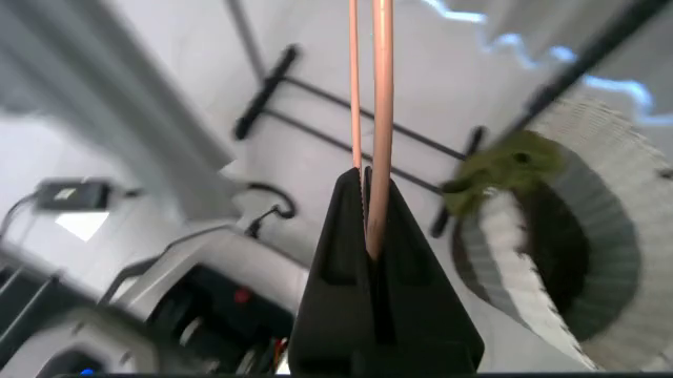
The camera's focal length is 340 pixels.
distance the surface at (500, 160) to the surface at (472, 147):
0.52 m
distance the surface at (88, 222) to the surface at (526, 294):
1.24 m
distance the surface at (46, 183) to the surface at (461, 71):
1.46 m
depth reading for the surface at (500, 160):
0.62 m
deeper of the surface at (88, 222) and the surface at (526, 294):
the surface at (88, 222)
the surface at (472, 147) camera range:
1.11 m
viewer distance to the surface at (46, 183):
1.09 m
